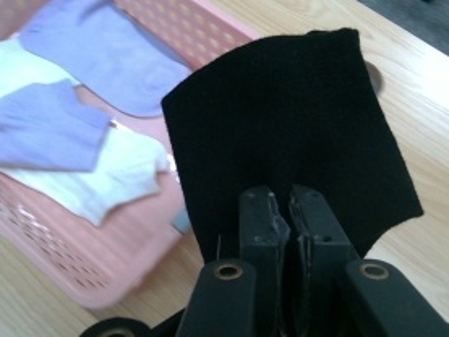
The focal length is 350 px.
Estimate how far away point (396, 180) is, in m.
0.125
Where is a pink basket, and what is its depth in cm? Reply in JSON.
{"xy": [96, 261], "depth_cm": 28.1}
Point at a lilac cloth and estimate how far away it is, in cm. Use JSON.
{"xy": [51, 128], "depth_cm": 30.3}
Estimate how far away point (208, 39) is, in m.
0.289
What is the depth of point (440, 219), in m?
0.302
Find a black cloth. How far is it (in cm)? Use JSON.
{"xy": [277, 125], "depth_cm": 11.6}
